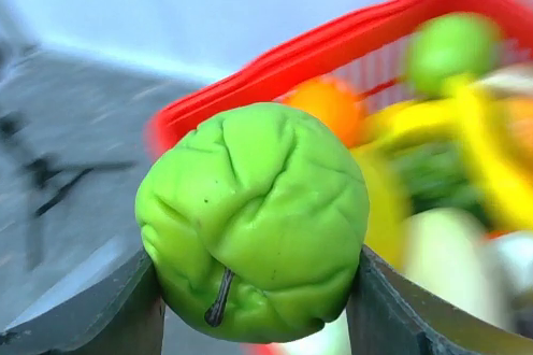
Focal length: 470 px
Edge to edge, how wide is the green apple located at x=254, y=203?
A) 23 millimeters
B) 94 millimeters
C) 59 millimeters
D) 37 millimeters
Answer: C
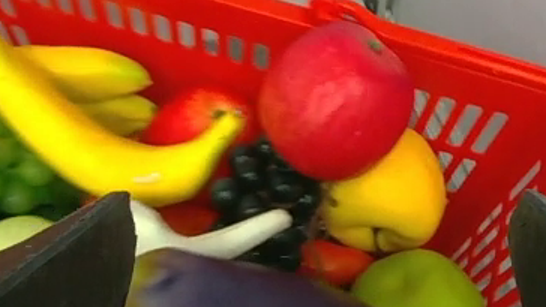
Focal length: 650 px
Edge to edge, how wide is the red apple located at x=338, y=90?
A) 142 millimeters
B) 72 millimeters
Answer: B
